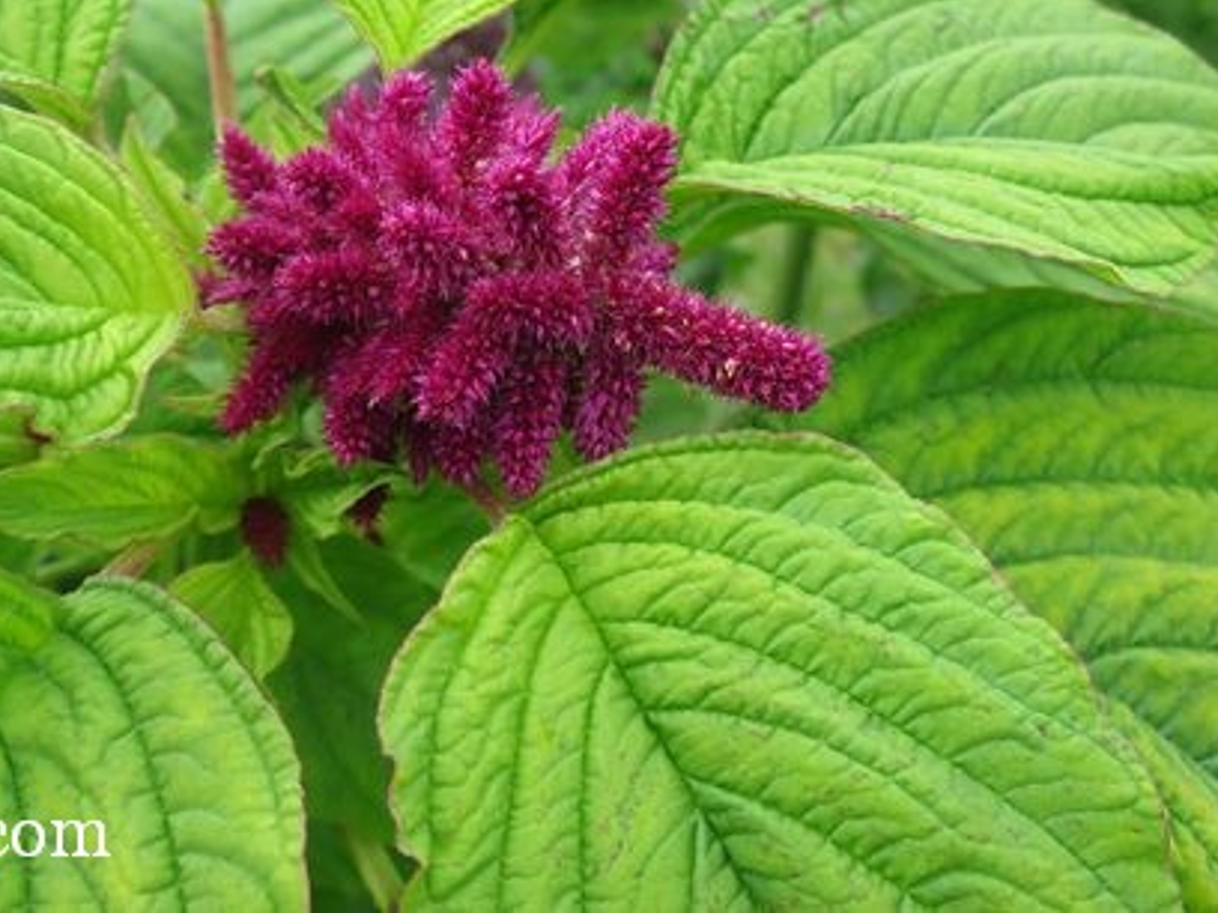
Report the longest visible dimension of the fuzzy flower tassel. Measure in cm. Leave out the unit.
9.7
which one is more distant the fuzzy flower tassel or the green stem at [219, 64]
green stem
